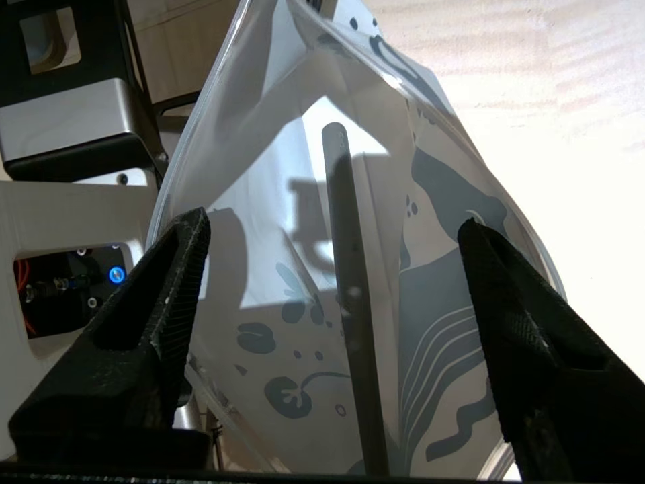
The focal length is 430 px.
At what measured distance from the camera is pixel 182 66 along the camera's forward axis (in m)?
1.035

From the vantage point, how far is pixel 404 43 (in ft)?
0.723

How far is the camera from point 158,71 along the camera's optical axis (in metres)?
1.050

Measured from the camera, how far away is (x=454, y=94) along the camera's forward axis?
21.8cm

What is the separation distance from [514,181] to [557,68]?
0.184 feet

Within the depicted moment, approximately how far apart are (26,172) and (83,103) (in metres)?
0.092

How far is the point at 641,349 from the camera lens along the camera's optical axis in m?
0.212

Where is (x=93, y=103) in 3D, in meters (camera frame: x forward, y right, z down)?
(0.393, -0.215, -0.130)

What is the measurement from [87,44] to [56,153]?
0.109 meters

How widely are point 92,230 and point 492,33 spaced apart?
0.279 m

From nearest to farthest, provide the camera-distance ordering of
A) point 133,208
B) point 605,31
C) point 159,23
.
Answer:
1. point 605,31
2. point 133,208
3. point 159,23

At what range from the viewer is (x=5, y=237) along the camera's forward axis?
8.76 inches

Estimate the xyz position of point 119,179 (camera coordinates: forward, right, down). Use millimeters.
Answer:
(401, -193, -60)

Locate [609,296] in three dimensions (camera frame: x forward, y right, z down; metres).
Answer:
(0.213, 0.136, 0.026)

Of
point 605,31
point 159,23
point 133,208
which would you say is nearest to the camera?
point 605,31

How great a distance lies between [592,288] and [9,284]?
294mm

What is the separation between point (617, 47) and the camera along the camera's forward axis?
207 millimetres

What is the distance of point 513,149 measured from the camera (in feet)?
0.708

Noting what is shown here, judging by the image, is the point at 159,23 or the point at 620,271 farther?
the point at 159,23

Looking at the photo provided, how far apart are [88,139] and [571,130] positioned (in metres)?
0.388

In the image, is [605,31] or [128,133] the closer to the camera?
[605,31]

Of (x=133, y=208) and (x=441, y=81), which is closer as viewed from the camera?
(x=441, y=81)

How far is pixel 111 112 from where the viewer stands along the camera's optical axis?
391 millimetres
